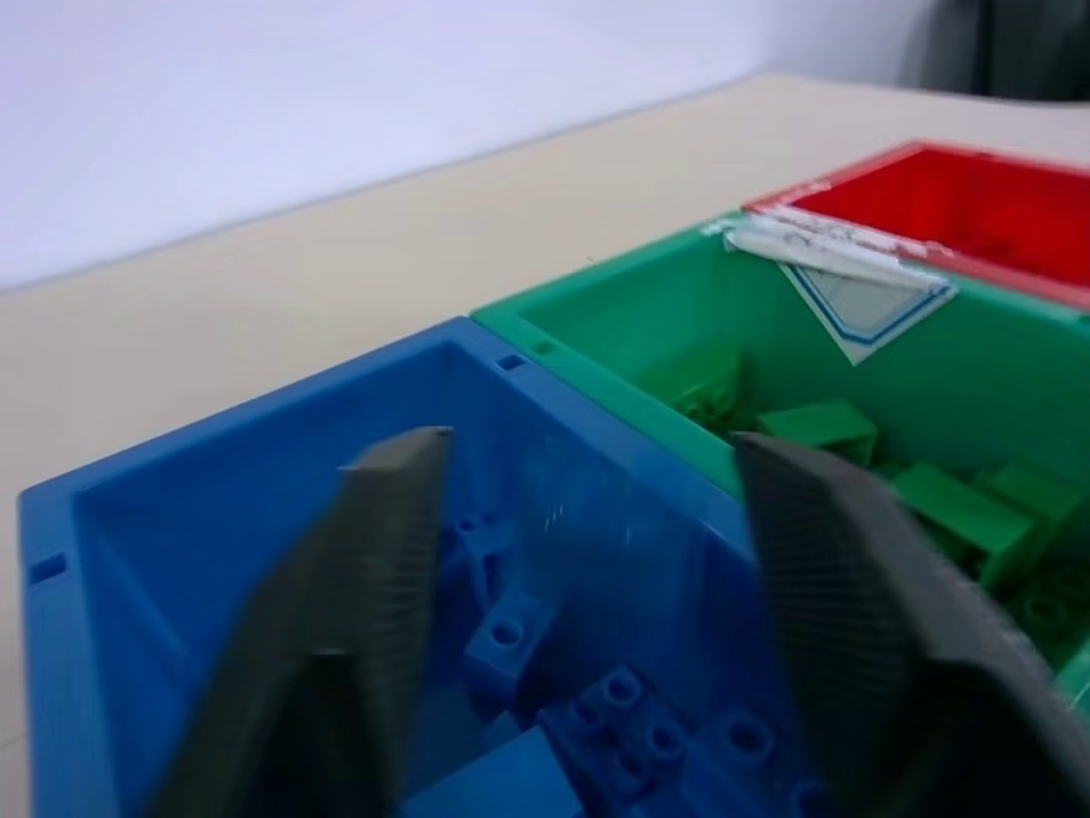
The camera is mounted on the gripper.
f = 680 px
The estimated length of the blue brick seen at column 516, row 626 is 2.9cm.
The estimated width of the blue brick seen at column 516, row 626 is 1.8cm.
